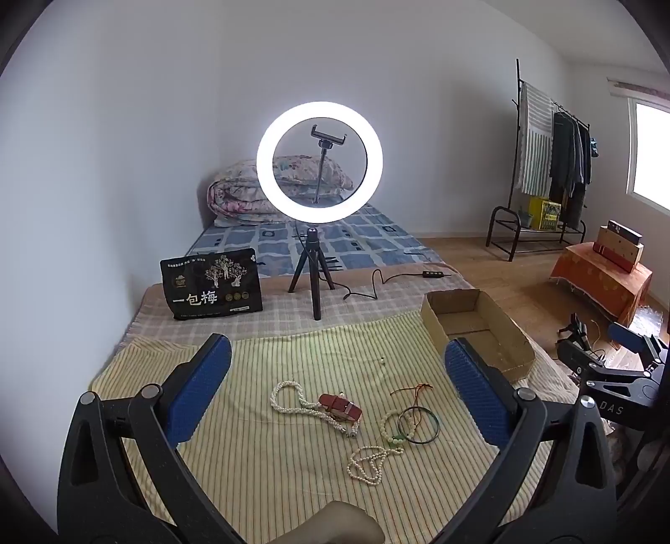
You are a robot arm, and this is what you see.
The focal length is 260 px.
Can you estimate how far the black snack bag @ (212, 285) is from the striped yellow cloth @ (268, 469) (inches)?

16.2

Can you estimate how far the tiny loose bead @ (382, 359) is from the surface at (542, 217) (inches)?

85.9

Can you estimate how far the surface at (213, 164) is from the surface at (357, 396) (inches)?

58.6

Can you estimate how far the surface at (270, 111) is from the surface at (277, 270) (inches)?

48.0

